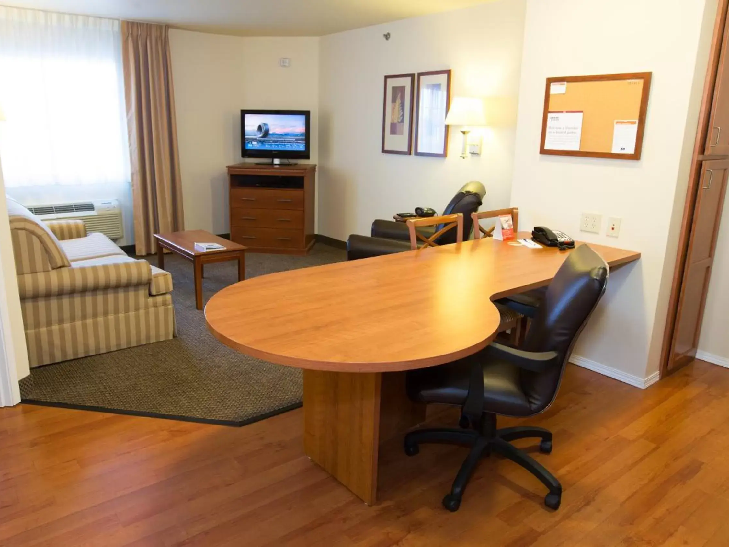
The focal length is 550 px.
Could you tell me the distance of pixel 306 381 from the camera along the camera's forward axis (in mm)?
2215

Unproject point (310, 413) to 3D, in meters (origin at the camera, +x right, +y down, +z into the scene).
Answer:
(-0.22, 0.57, 2.25)

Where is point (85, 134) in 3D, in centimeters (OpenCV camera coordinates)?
(-269, -134, 528)

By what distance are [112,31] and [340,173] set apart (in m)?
2.62

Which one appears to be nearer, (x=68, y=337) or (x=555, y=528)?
(x=555, y=528)

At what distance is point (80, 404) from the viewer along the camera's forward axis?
8.89ft

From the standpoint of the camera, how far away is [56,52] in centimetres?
500

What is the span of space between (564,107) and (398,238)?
65.9 inches

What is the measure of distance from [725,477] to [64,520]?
2581 millimetres

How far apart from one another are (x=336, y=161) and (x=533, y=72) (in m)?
3.21

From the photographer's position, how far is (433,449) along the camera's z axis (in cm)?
243

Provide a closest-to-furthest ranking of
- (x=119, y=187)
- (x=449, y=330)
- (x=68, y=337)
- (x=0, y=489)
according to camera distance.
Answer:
(x=449, y=330) → (x=0, y=489) → (x=68, y=337) → (x=119, y=187)

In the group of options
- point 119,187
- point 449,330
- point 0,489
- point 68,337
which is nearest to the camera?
point 449,330

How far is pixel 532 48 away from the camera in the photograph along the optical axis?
324cm

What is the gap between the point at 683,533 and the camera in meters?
1.99

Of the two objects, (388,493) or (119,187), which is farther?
(119,187)

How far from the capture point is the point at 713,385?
319 cm

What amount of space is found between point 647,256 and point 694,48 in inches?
40.3

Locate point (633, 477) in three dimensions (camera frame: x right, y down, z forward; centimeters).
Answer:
(111, 84, 230)

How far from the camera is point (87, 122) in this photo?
5.27 meters

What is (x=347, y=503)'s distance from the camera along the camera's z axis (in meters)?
2.06

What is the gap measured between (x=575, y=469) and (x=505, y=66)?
10.2 feet
